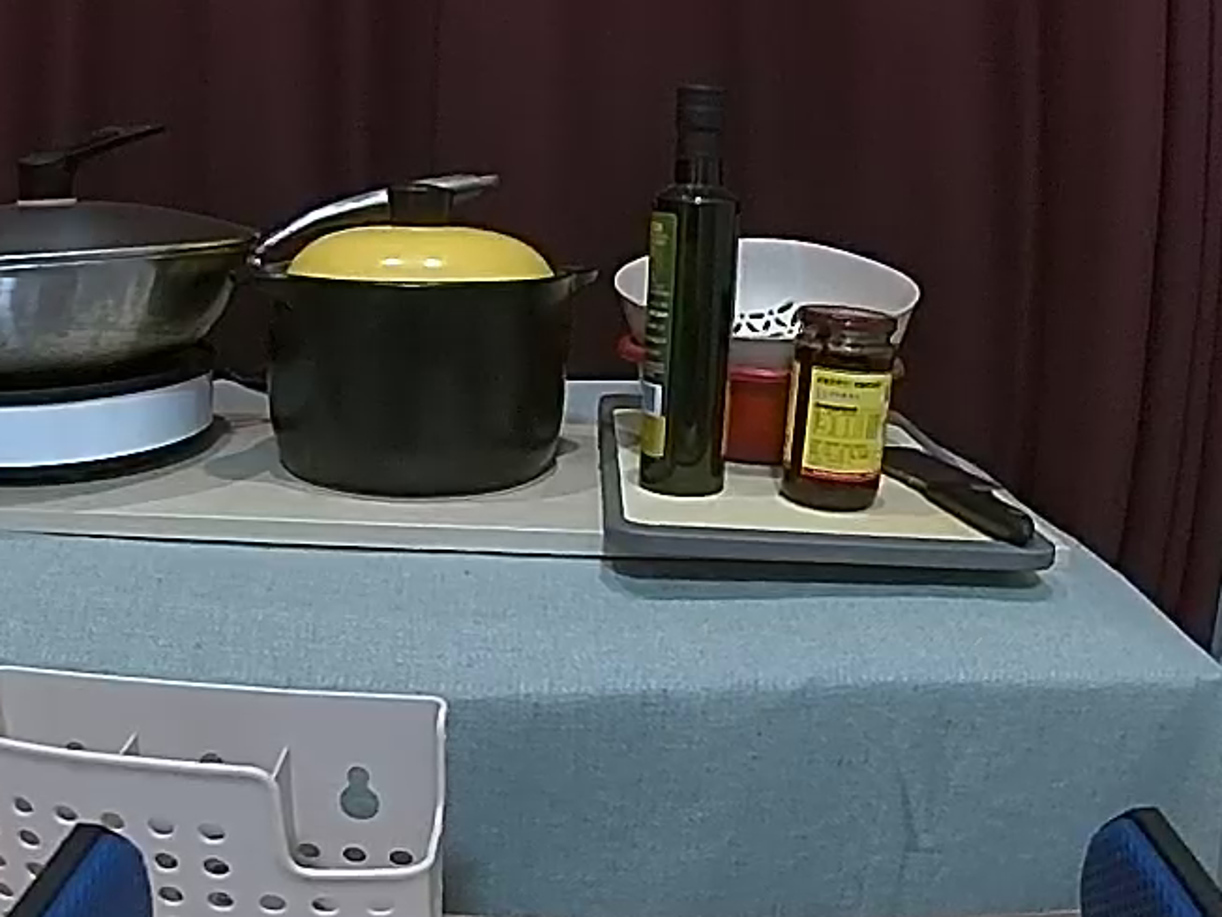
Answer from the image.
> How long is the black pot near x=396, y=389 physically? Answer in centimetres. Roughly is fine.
approximately 21 centimetres
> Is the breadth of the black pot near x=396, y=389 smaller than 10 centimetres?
nope
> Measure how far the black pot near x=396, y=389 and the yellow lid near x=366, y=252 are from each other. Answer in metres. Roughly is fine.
approximately 0.09 metres
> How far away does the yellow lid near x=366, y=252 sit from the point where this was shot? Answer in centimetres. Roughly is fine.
approximately 74 centimetres
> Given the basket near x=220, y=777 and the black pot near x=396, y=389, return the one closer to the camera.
the basket
